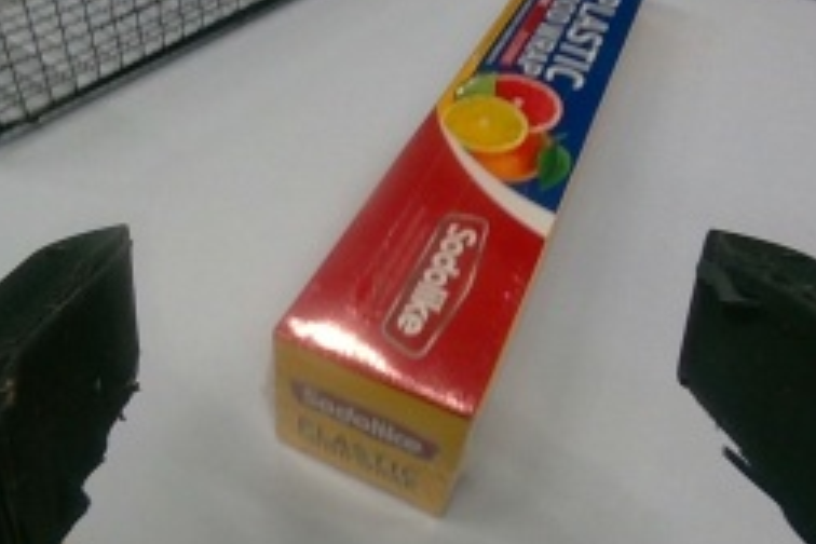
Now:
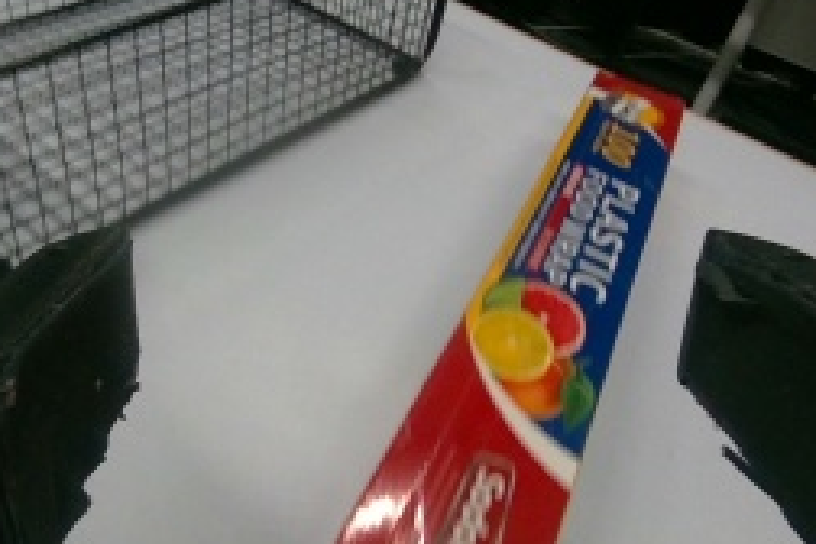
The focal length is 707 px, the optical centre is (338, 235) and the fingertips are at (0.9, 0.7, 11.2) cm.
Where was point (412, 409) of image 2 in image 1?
[380, 185]
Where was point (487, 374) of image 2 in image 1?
[457, 147]
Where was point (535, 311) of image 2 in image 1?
[509, 97]
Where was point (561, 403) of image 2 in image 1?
[535, 169]
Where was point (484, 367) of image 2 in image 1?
[454, 143]
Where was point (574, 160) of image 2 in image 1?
out of view
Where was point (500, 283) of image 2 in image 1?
[473, 77]
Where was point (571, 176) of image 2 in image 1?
out of view
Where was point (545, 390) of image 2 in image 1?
[519, 159]
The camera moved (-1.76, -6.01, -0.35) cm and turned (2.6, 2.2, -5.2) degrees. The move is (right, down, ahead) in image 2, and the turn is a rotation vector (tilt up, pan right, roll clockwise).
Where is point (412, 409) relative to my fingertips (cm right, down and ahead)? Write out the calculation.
Same point in image 1: (380, 185)
Lens distortion: small
With the camera's turn undone = (380, 185) rotated by (-2.6, -2.2, 5.2) degrees = (356, 220)
Shift in y = 220 − 409 = -189 px
Pixels from centre = 220 − 235 = -15 px
Depth = (focal length × move down − pixels from centre × move ahead) / shift = (707 × (-6.01) − (-15) × (-0.35)) / (-189) = (-4249.07 − 5.25) / (-189) = -4254.32 / (-189) = 22.5 cm
Right of the camera = (x − centre x) × depth / focal length = (412 − 338) × 22.5 / 707 = 2.4 cm
Down from the camera = (y − centre y) × depth / focal length = (409 − 235) × 22.5 / 707 = 5.5 cm
Offset = (right, down, depth) − fingertips = (2.4, 5.5, 22.5) − (0.9, 0.7, 11.2) = (1.5, 4.8, 11.3) cm
Between the fingers? no
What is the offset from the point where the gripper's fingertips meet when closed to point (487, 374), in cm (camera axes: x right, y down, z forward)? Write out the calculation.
Same point in image 1: (457, 147)
Lens distortion: small
With the camera's turn undone = (457, 147) rotated by (-2.6, -2.2, 5.2) degrees = (435, 190)
Shift in y = 190 − 374 = -184 px
Pixels from centre = 190 − 235 = -45 px
Depth = (focal length × move down − pixels from centre × move ahead) / shift = (707 × (-6.01) − (-45) × (-0.35)) / (-184) = (-4249.07 − 15.75) / (-184) = -4264.82 / (-184) = 23.2 cm
Right of the camera = (x − centre x) × depth / focal length = (487 − 338) × 23.2 / 707 = 4.9 cm
Down from the camera = (y − centre y) × depth / focal length = (374 − 235) × 23.2 / 707 = 4.6 cm
Offset = (right, down, depth) − fingertips = (4.9, 4.6, 23.2) − (0.9, 0.7, 11.2) = (4.0, 3.9, 12.0) cm
Between the fingers? no
